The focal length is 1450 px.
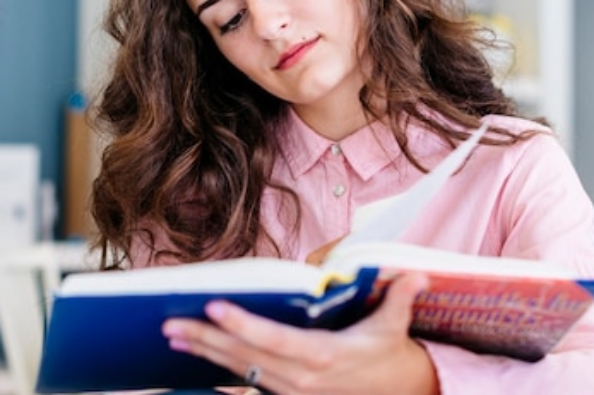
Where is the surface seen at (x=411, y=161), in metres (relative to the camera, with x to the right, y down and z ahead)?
(0.14, -0.04, 1.73)

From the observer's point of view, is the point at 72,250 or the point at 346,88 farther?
the point at 72,250

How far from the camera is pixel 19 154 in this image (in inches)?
153

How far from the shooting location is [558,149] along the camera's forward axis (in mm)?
1693

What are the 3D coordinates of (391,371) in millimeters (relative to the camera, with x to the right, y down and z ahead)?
(73, 135, 1127)

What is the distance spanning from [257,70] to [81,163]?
2.37 m

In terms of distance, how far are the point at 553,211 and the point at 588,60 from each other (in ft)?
14.8

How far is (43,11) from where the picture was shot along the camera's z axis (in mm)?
4098

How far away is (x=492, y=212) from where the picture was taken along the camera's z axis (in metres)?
1.68

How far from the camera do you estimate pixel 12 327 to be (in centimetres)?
285

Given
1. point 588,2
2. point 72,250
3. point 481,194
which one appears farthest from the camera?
point 588,2

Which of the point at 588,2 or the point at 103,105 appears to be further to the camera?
the point at 588,2

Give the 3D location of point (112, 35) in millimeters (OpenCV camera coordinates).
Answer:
(-255, -224, 1993)

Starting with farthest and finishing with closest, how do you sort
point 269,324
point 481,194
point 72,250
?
1. point 72,250
2. point 481,194
3. point 269,324

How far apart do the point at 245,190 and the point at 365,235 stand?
714mm

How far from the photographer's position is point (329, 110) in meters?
1.82

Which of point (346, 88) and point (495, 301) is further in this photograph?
point (346, 88)

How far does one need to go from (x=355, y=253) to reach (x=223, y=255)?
30.9 inches

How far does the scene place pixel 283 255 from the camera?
181 centimetres

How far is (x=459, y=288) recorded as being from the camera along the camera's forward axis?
1.06 metres

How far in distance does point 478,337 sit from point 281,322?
0.60 feet

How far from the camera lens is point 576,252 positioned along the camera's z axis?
1491 mm

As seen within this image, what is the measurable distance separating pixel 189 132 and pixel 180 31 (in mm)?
136
